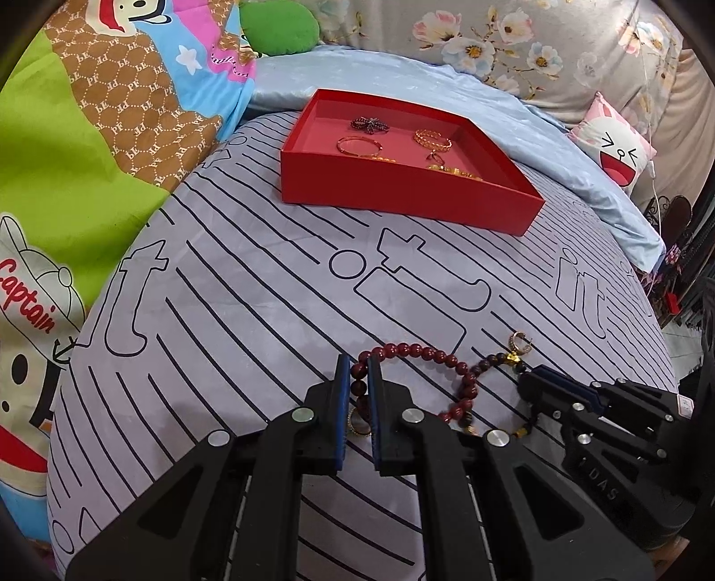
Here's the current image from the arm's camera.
Pixel (x=396, y=61) vs pixel (x=393, y=114), which is nearer the lens? Use a full sentence.
Of pixel (x=393, y=114) and pixel (x=396, y=61), the one nearer the lens is pixel (x=393, y=114).
I'm wondering how far pixel (x=225, y=350) is from pixel (x=522, y=401). Use a full sentence.
Pixel (x=225, y=350) lies at a distance from pixel (x=522, y=401) of about 0.186 meters.
Say the depth of pixel (x=522, y=401). Use a full sentence.
The camera sees pixel (x=522, y=401) at a depth of 0.146 meters.
How far back from the lens is pixel (x=225, y=350)? Use a full sentence.
The camera sees pixel (x=225, y=350) at a depth of 0.138 meters.
Is pixel (x=530, y=142) or pixel (x=297, y=141) the nearer one? Use a full sentence.
Between pixel (x=530, y=142) and pixel (x=297, y=141), the one that comes first in depth is pixel (x=297, y=141).
Depth to pixel (x=304, y=457), please. Use a full sentence.
The camera is separated from pixel (x=304, y=457) by 0.065 meters.
